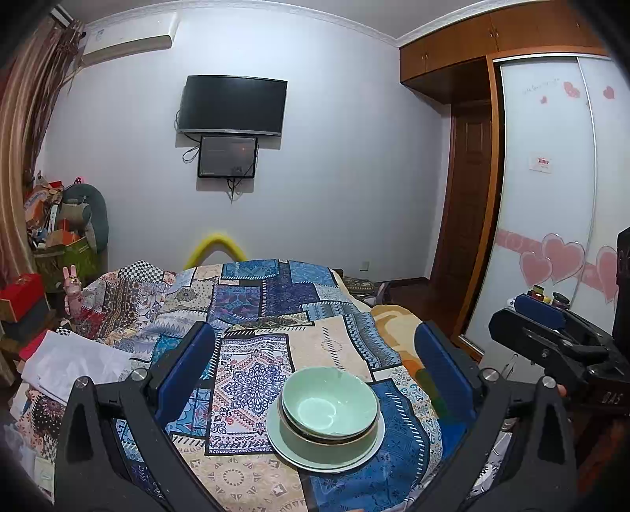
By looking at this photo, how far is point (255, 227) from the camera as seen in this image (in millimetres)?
1755

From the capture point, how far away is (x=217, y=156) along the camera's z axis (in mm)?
1431

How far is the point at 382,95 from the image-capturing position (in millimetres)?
1764

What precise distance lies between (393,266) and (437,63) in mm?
1988

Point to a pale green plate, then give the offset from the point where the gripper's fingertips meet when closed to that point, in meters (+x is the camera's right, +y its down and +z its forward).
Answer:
[283,445], offset (-0.049, 0.254, 0.150)

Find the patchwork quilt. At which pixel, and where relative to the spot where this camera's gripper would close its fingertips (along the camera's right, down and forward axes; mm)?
(251, 378), offset (-134, 226, 320)

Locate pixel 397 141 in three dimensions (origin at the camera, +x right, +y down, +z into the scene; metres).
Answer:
(0.743, -1.034, 1.954)

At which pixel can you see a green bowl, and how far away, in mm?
(327, 443), 250 mm

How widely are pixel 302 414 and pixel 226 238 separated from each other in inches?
60.52

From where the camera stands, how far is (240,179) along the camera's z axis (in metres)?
1.608

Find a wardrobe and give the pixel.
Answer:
(551, 189)

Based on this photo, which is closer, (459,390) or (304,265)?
(459,390)

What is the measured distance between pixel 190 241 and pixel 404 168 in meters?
1.943

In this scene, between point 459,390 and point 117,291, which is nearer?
point 459,390

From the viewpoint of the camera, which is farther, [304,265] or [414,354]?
[304,265]

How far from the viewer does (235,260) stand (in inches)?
68.75

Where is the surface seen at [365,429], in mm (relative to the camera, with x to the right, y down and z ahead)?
(71, 247, 272)

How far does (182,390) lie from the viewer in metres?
0.079

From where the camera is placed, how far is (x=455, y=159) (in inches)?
80.30

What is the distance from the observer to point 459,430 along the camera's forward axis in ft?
0.983

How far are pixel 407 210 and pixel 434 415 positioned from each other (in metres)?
2.113
